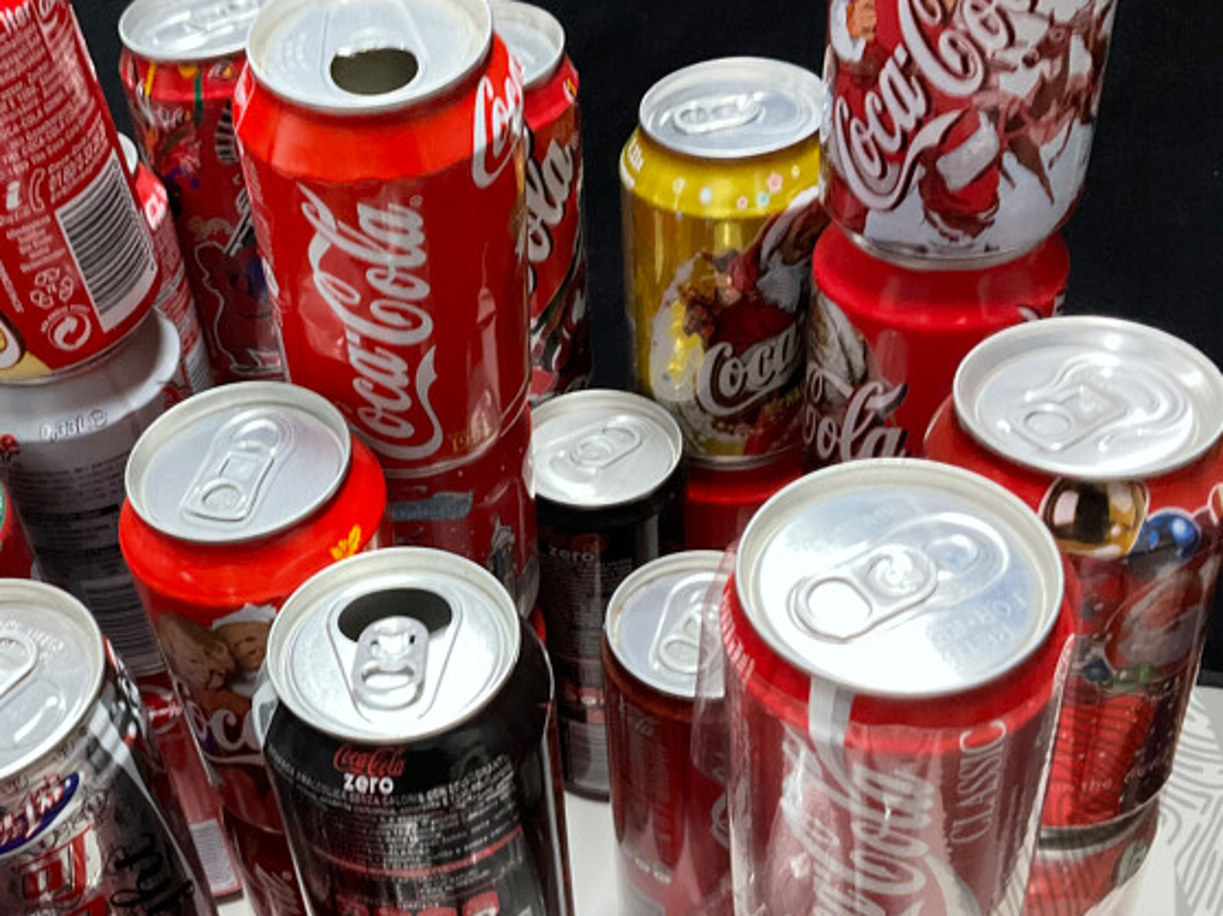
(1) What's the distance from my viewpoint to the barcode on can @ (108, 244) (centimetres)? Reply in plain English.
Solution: 41.8 cm, roughly.
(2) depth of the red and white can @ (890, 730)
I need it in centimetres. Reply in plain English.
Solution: Close to 28.9 cm.
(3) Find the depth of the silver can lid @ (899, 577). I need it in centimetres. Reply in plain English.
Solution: 30.8 cm.
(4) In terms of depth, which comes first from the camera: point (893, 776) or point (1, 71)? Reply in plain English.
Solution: Point (893, 776) sits closer.
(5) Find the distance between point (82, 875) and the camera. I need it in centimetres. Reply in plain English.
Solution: The depth is 34.5 cm.
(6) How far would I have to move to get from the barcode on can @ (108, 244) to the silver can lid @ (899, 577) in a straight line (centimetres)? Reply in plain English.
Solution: Approximately 20.7 cm.
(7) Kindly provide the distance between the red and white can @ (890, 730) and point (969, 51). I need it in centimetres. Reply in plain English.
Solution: Best guess: 15.7 cm.
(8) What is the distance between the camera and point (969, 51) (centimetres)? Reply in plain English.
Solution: 36.3 cm from the camera.
